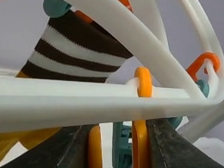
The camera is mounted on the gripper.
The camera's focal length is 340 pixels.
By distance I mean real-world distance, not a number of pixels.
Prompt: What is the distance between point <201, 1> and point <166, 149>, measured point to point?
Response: 59.7 centimeters

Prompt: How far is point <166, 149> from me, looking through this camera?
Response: 9.5 centimeters

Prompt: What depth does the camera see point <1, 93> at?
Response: 7.6 centimeters

